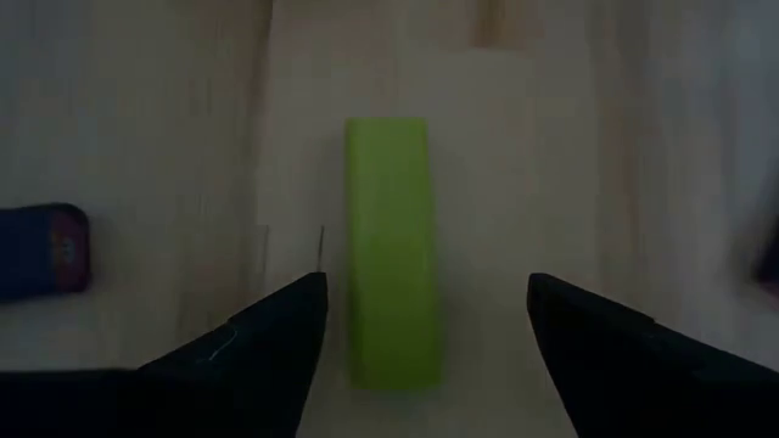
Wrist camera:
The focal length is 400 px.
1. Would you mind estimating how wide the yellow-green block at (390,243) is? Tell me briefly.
Maybe 0.023 meters.
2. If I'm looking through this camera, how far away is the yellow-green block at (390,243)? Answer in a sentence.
The yellow-green block at (390,243) sits about 0.106 meters away.
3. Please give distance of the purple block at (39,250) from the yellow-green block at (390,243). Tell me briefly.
roughly 0.089 meters
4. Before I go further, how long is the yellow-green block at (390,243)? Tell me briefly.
around 0.073 meters
